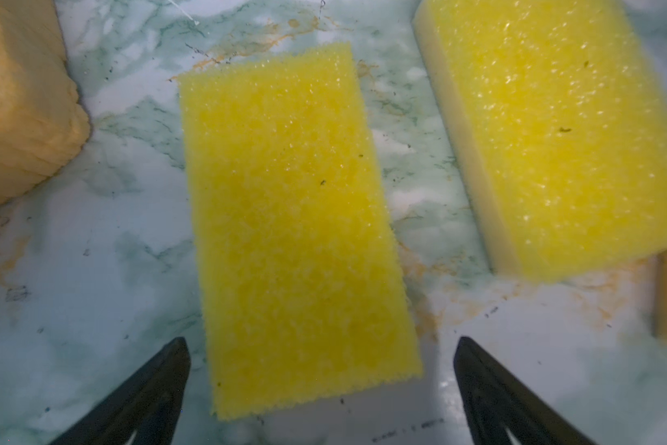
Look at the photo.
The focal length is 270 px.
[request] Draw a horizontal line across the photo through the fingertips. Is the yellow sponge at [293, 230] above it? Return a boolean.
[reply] true
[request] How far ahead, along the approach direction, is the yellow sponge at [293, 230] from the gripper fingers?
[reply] about 0.7 inches
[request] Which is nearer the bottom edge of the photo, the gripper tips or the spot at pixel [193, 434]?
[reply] the spot at pixel [193, 434]
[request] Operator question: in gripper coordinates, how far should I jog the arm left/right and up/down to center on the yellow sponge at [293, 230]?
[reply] 0.3 inches to the left, 1.4 inches up
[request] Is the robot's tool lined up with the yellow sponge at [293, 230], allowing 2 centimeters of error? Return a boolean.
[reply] false
